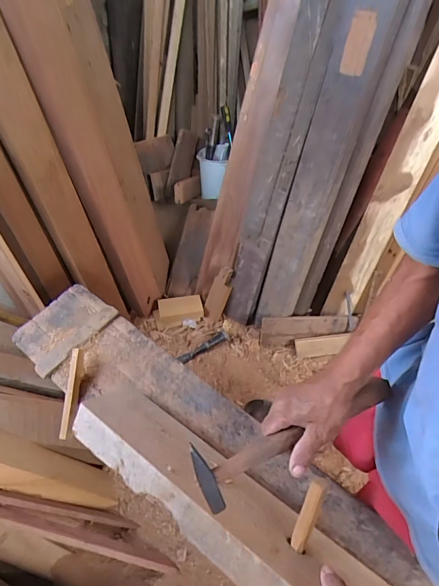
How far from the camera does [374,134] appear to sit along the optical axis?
1131 millimetres

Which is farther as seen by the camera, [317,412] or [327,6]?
[327,6]

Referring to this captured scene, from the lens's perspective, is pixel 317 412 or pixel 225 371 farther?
pixel 225 371

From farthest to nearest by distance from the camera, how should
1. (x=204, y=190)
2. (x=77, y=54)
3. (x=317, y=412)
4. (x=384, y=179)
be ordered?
(x=204, y=190) → (x=384, y=179) → (x=77, y=54) → (x=317, y=412)

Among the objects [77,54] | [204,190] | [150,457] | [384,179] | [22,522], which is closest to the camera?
[150,457]

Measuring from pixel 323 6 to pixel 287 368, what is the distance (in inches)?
42.73

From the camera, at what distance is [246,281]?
1.421m

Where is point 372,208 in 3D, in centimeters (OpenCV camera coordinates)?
(48.5, -26.8, 123.5)

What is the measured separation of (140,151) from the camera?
145.0 cm

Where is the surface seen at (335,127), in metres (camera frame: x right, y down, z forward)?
(0.310, -0.442, 1.044)

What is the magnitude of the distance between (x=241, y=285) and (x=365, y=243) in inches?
17.76

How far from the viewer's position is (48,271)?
1079 mm

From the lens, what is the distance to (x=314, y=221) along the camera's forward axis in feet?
3.890

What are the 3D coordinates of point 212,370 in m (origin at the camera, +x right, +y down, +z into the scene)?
(-0.025, 0.271, 1.373)

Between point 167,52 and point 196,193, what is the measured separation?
492mm

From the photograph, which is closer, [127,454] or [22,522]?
[127,454]

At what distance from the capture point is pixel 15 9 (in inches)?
29.07

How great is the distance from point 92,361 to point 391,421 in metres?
0.541

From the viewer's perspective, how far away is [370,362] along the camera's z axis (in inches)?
18.14

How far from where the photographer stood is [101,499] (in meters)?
0.994

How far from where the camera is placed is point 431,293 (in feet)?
1.423

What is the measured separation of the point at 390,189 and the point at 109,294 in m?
0.941

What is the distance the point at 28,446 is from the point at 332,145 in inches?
42.64
